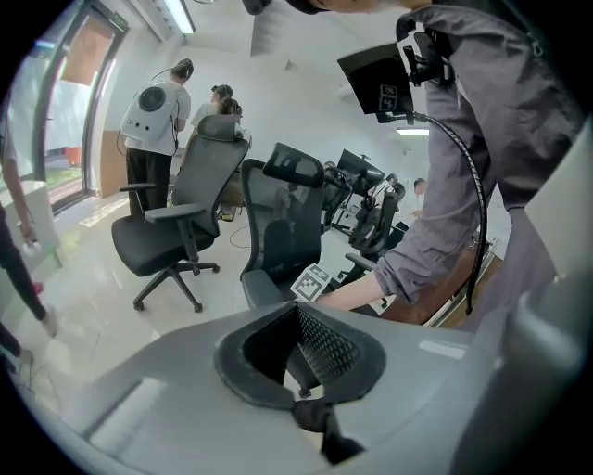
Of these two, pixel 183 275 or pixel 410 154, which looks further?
pixel 410 154

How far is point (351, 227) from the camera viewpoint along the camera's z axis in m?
3.71

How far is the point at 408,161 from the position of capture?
10.925ft

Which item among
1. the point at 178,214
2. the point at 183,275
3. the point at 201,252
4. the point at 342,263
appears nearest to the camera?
the point at 178,214

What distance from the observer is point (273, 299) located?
0.32 meters

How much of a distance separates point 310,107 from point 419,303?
10.497 ft

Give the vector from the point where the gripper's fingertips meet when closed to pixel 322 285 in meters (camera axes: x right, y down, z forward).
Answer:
(0.054, 0.070, 0.203)

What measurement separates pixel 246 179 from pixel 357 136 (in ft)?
10.53

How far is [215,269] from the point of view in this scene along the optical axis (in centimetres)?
106.0

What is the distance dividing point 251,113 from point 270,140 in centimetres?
57.3

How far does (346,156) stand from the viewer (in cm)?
247.3

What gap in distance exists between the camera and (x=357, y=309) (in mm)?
562

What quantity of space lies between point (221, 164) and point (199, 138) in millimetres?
346

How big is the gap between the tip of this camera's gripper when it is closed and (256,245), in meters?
0.51

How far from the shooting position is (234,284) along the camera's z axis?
1038mm

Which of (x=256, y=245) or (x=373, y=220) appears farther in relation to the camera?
(x=373, y=220)

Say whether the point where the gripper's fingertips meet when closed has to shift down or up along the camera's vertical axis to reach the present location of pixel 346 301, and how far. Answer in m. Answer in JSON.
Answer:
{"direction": "down", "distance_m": 0.115}

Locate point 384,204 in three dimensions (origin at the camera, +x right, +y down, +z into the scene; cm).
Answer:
(90.1, -28.8, 127.0)

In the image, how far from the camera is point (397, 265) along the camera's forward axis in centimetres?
26.6

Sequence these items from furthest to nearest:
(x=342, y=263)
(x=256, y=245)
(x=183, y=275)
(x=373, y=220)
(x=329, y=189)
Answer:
(x=373, y=220) → (x=342, y=263) → (x=329, y=189) → (x=183, y=275) → (x=256, y=245)

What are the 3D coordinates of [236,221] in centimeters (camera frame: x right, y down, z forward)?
(-91.6, -17.7, 203.9)

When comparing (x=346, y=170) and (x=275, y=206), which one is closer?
(x=275, y=206)

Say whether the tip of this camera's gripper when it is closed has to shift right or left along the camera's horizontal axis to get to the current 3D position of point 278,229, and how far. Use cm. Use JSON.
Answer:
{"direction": "left", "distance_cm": 9.5}

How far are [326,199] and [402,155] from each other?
375.3 centimetres

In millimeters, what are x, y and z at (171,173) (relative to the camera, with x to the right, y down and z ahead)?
(-2049, -984, 1737)

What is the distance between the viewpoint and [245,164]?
55.6 cm

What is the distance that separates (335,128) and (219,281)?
3.21 meters
